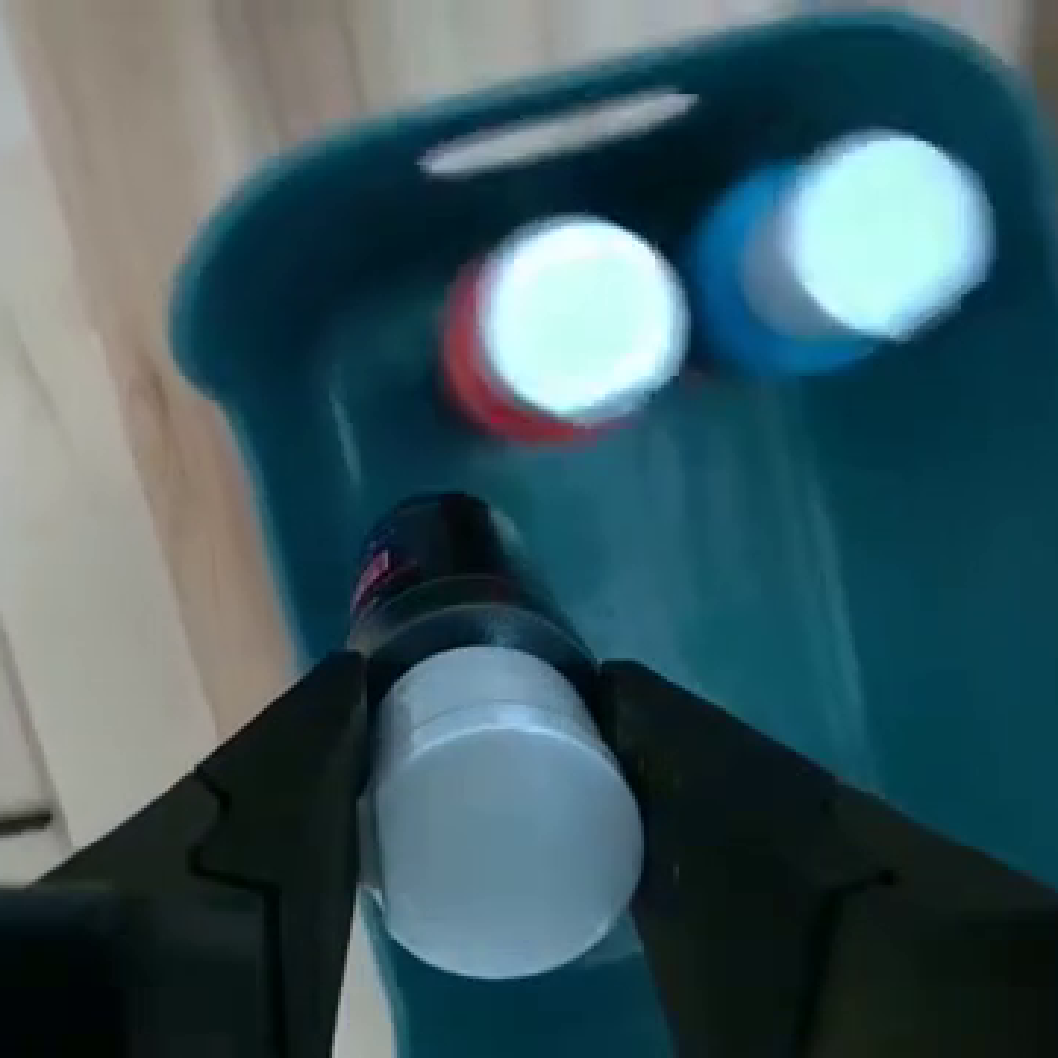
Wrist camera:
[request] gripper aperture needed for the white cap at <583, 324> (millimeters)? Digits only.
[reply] 27
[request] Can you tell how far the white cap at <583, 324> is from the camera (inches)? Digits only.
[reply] 5.0
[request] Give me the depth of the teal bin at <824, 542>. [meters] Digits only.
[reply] 0.233
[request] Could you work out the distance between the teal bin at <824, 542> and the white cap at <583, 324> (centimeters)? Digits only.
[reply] 13.7
